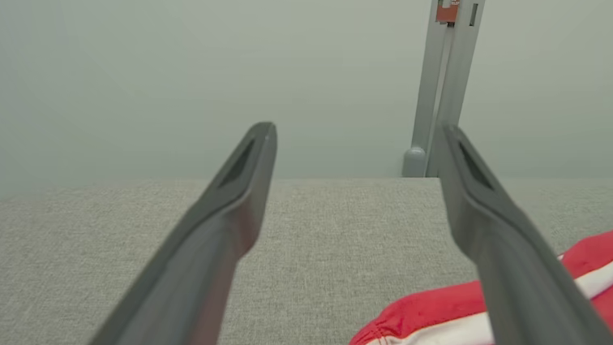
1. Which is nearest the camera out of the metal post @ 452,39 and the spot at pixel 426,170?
metal post @ 452,39
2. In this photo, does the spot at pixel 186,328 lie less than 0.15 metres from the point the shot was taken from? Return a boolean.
true
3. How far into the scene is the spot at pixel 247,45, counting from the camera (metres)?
0.601
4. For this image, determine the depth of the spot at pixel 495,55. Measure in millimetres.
598
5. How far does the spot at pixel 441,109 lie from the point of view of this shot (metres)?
0.655
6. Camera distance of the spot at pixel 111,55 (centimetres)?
61.3
